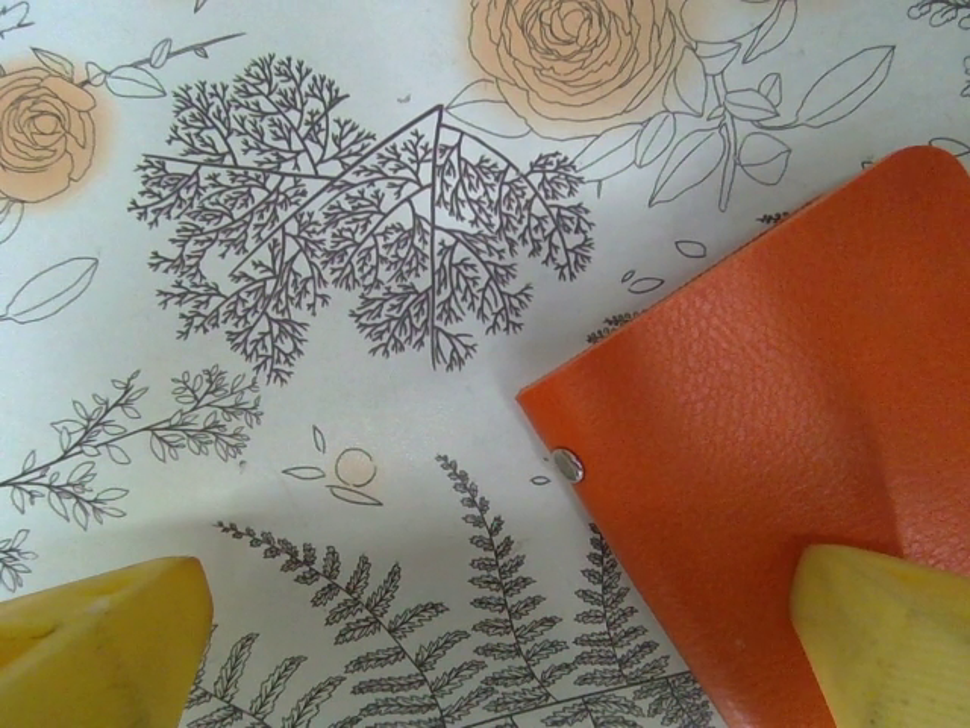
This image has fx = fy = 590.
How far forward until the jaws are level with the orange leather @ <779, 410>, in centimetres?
0.9 centimetres.
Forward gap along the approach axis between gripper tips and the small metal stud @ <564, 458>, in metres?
0.010 metres.
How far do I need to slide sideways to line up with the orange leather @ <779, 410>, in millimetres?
Right by 42 millimetres.
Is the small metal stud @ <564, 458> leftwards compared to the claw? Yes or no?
No.
